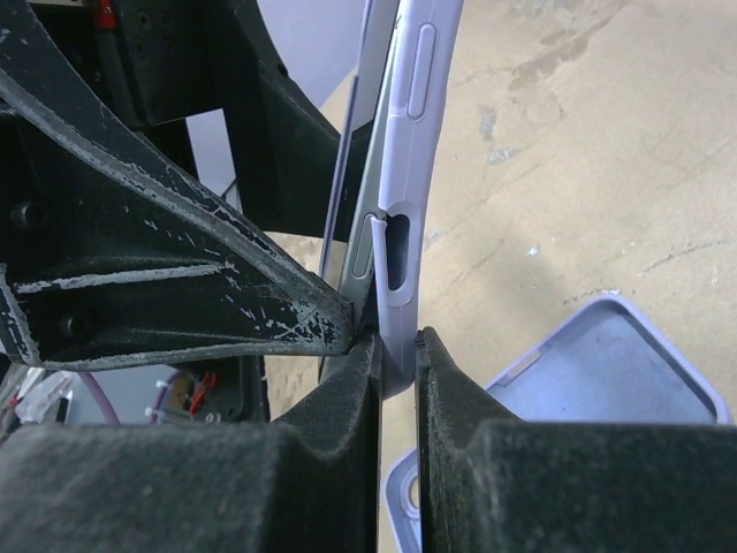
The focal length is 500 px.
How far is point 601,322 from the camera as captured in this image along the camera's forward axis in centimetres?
21.3

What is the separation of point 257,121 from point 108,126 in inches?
3.32

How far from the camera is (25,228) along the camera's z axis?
0.403ft

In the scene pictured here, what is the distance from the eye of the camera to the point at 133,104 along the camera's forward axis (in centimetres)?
16.0

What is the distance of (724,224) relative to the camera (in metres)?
0.20

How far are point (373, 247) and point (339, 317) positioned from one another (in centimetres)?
1.9

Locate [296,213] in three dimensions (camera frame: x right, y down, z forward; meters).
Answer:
(-0.028, -0.025, 0.204)

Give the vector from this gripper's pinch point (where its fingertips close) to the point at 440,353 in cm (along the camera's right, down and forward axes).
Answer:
(0.7, 0.0, -3.2)

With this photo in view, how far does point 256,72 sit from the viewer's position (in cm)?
18.4

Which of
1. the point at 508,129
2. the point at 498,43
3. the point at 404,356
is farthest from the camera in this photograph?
the point at 498,43

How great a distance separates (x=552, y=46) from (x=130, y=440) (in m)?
0.37

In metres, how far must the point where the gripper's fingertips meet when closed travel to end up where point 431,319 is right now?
0.15

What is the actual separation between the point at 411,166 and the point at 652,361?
143 millimetres

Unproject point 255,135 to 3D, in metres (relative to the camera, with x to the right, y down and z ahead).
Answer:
(-0.043, -0.054, 0.195)

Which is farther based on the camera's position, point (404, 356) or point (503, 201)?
point (503, 201)

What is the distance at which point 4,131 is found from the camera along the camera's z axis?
11.7 centimetres

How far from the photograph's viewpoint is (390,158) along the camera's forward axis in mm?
110

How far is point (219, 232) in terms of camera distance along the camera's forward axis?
117mm

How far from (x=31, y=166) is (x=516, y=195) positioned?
0.24 m

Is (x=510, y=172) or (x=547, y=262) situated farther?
(x=510, y=172)

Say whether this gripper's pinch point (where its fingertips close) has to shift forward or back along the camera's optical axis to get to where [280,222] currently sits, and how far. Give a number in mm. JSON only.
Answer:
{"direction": "forward", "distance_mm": 59}

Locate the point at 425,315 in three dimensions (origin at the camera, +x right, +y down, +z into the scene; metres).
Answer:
(0.035, 0.024, 0.306)

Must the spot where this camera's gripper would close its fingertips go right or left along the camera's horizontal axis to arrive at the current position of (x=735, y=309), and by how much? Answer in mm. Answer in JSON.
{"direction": "right", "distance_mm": 130}

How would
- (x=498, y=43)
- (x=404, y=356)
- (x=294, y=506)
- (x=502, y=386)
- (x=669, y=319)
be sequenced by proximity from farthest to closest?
1. (x=498, y=43)
2. (x=502, y=386)
3. (x=669, y=319)
4. (x=404, y=356)
5. (x=294, y=506)

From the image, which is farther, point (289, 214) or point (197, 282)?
point (289, 214)

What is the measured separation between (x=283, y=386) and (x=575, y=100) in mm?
283

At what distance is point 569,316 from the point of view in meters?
0.22
